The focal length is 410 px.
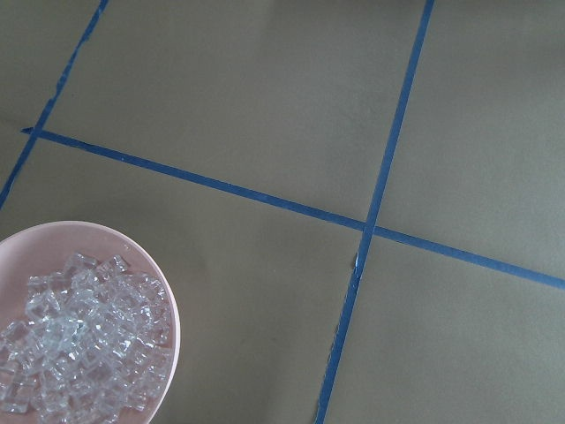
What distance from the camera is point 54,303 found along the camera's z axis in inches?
14.99

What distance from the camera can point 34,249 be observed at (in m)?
0.37

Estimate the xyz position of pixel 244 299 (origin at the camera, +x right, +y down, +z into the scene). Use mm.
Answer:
(-40, 92, 423)

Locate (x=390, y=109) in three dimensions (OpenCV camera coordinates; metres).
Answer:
(0.125, -0.118, 0.477)

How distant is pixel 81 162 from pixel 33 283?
0.486 feet

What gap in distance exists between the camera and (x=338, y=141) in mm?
468

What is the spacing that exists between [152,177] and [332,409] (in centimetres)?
30.9

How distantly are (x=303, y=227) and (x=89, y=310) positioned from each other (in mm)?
224

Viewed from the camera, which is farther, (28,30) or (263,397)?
(28,30)

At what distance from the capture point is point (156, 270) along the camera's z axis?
0.34m

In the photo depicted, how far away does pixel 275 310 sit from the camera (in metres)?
0.42

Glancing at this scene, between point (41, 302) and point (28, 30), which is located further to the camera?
point (28, 30)

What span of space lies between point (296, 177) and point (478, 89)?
0.24 meters

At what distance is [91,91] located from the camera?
1.623 ft

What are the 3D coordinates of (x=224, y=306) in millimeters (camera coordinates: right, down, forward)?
(-61, 99, 422)

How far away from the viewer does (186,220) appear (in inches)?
17.63

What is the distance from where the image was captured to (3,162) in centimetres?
47.3

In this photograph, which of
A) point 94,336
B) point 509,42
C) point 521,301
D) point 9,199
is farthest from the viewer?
point 509,42

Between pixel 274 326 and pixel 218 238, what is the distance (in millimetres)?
109

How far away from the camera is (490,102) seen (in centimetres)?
47.5

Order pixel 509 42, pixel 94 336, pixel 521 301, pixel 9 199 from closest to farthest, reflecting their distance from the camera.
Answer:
pixel 94 336, pixel 521 301, pixel 9 199, pixel 509 42

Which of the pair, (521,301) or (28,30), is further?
(28,30)

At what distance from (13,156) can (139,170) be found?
0.496 feet
